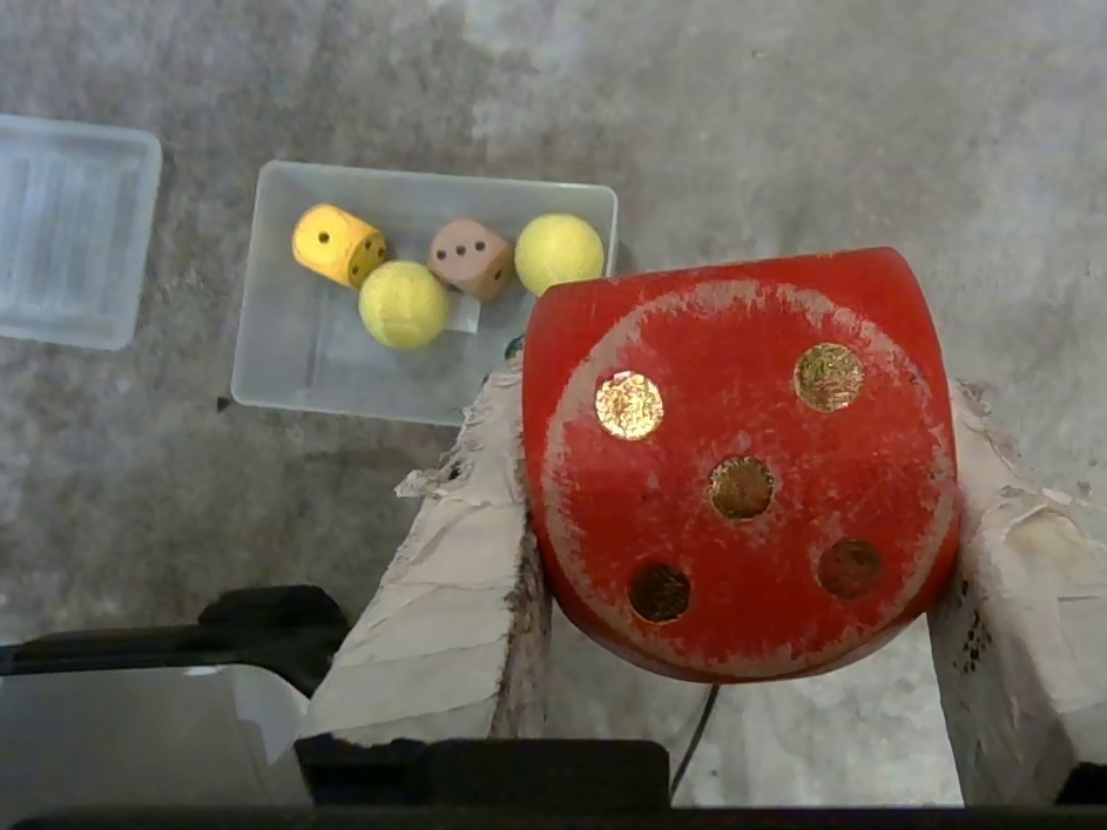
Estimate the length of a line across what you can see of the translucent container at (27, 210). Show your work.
True span ~ 18.7 cm
Edge pixels: (13, 336), (38, 120)
Span in pixels = sqrt((38 - 13)**2 + (336 - 120)**2) = 217 px
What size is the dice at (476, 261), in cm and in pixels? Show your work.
True span ~ 6.3 cm
Edge pixels: (437, 235), (509, 283)
Span in pixels = sqrt((509 - 437)**2 + (283 - 235)**2) = 87 px
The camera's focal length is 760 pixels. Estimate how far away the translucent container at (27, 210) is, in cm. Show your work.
Distance from the camera = focal length * true span / span in pixels = 760 * 18.7 / 217 = 65.5 cm
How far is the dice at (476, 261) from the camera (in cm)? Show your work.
Distance from the camera = focal length * true span / span in pixels = 760 * 6.3 / 87 = 55.0 cm
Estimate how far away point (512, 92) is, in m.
0.62
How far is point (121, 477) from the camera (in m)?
0.62
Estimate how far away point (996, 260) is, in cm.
58.5
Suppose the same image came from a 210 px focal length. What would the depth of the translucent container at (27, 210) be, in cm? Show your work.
Distance from the camera = focal length * true span / span in pixels = 210 * 18.7 / 217 = 18.1 cm
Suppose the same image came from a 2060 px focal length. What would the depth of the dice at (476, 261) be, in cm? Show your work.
Distance from the camera = focal length * true span / span in pixels = 2060 * 6.3 / 87 = 149.2 cm
